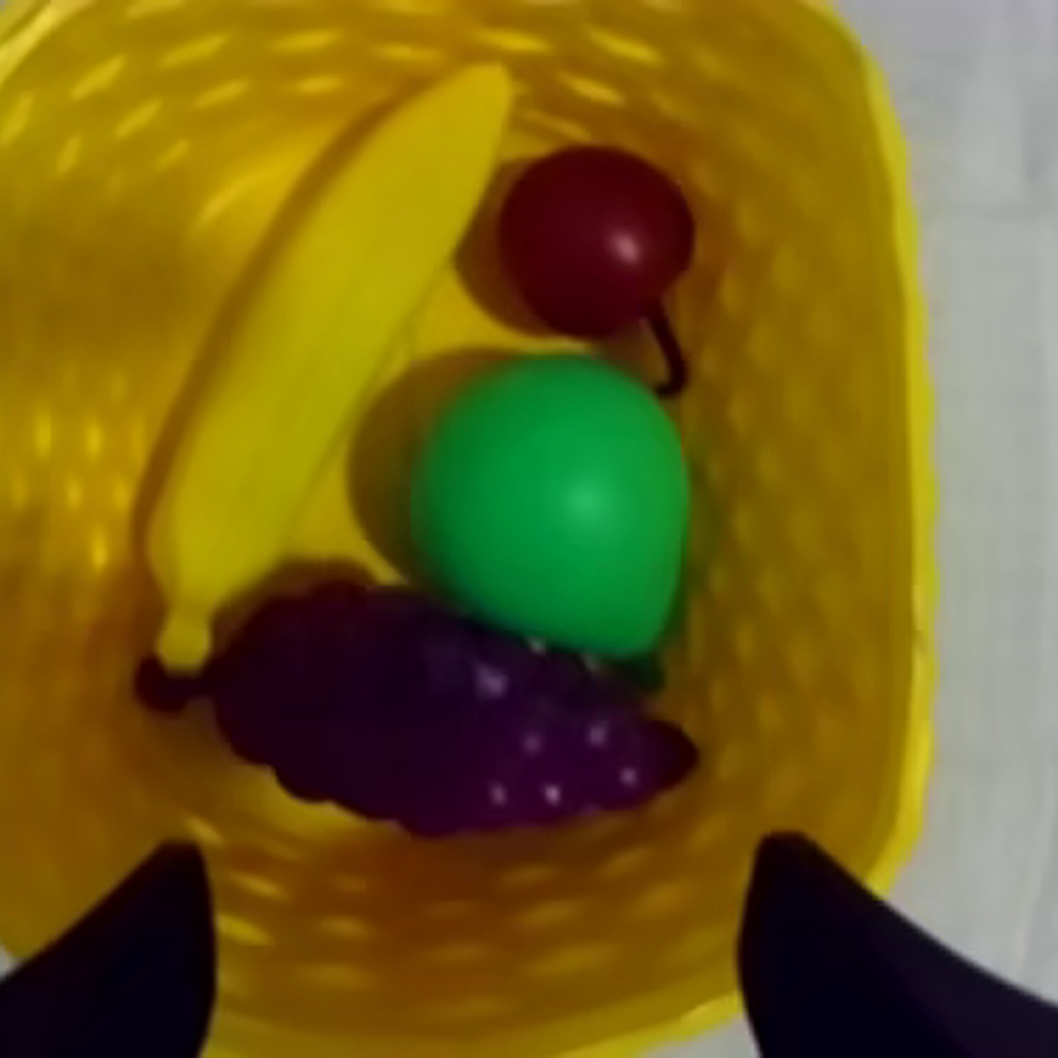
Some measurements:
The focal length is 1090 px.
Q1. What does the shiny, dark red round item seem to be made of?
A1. It seems to be made of smooth plastic.

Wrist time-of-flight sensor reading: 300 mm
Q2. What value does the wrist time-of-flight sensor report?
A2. The wrist time-of-flight sensor reports 300 mm.

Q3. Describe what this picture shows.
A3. A yellow basket holds a toy banana, a dark red cherry-like fruit, a rounded green fruit and a bunch of purple grapes, with two dark gripper fingers at the bottom edge.

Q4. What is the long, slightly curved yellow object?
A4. It is a toy banana.

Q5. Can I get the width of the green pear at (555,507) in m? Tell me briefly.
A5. Close to 0.065 m.

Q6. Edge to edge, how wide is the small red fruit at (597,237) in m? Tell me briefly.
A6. About 0.047 m, judging by the image.

